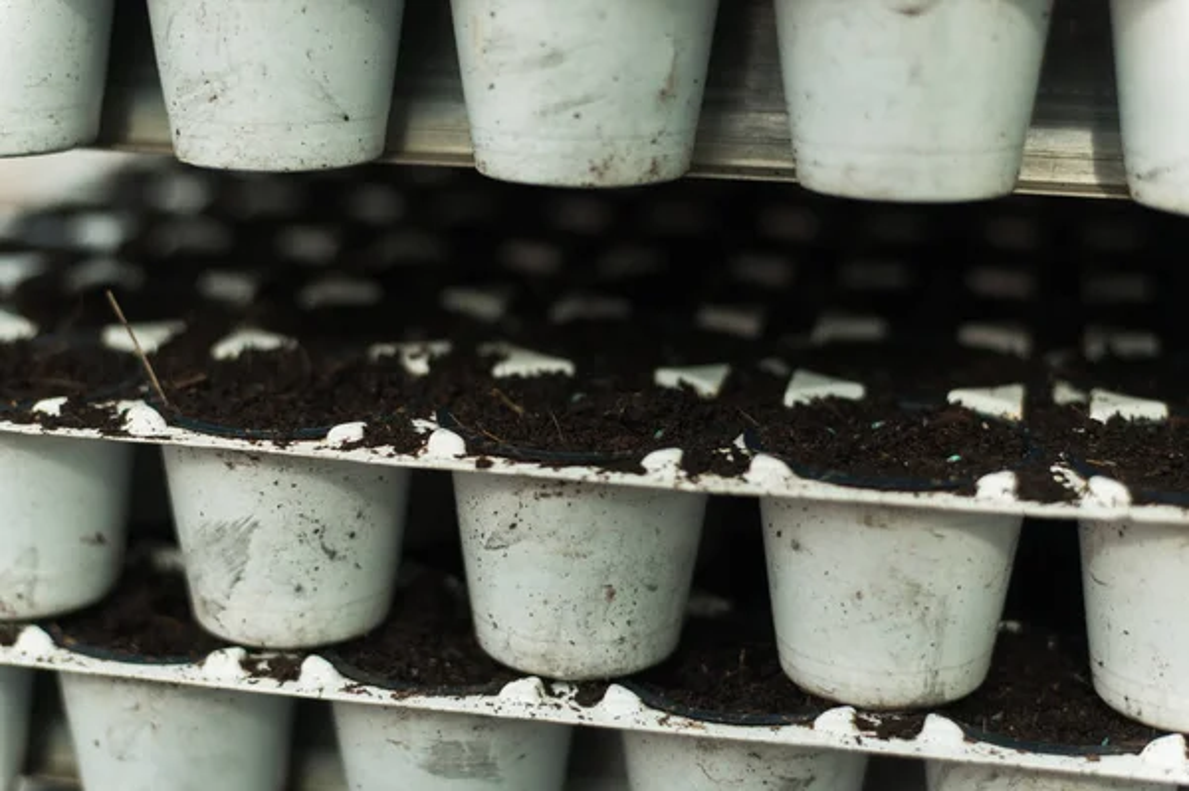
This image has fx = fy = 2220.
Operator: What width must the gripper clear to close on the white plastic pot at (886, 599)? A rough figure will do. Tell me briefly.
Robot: 55 millimeters or so.
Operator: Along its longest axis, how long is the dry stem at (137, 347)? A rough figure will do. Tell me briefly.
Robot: My estimate is 33 millimeters.
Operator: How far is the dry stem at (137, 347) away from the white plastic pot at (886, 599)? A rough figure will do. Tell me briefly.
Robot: They're about 195 millimeters apart.
